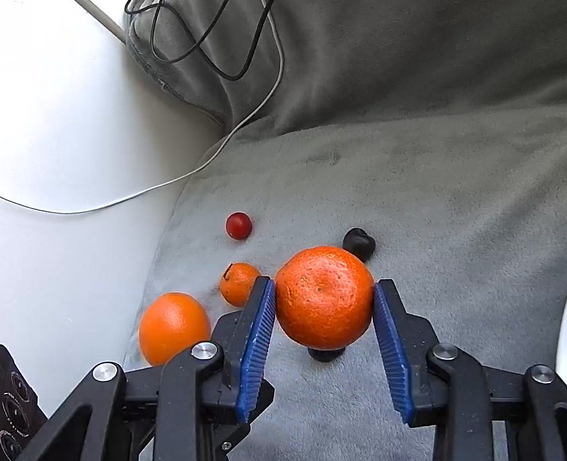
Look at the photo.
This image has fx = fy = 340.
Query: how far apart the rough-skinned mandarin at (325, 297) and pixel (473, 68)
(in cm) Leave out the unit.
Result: 22.2
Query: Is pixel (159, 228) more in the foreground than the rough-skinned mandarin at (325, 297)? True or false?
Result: False
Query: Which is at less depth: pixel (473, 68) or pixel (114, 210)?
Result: pixel (473, 68)
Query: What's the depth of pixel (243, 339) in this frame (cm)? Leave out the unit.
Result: 9.0
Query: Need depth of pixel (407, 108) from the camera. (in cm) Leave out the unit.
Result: 27.4
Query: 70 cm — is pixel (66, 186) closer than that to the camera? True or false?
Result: True
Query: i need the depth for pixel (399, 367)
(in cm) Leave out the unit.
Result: 7.7
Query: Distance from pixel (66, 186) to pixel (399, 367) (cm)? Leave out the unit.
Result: 38.4
